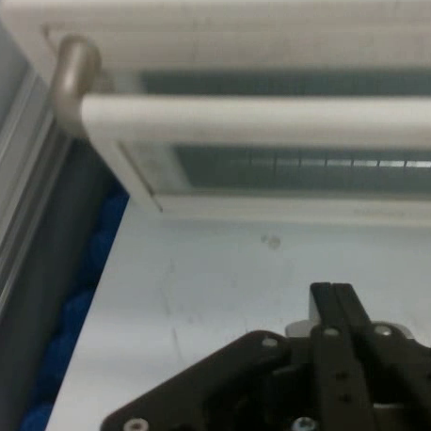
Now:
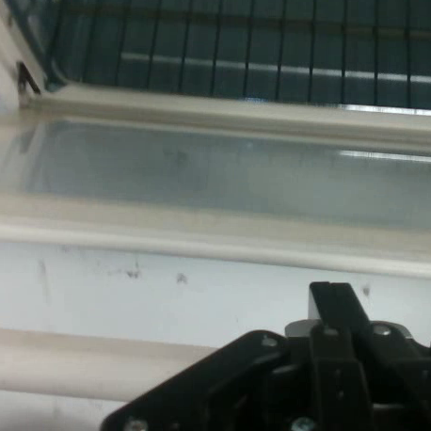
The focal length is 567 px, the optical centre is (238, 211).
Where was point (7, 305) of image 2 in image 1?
[157, 363]
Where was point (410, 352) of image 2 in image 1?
on the gripper
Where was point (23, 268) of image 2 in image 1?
[166, 334]
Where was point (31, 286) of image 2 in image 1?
[174, 348]
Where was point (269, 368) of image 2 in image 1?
on the gripper
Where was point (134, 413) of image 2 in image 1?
on the gripper
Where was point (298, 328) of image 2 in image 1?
on the gripper
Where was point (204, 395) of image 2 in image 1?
on the gripper
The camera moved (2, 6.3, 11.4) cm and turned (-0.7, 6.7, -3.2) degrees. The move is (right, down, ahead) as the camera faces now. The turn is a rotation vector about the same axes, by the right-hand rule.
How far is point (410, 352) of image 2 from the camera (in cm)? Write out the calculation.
In image 1: it moves with the camera, so can't triangulate
Depth by eye ≈ 12.7 cm
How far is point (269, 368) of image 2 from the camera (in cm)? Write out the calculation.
In image 1: it moves with the camera, so can't triangulate
Depth by eye ≈ 12.7 cm
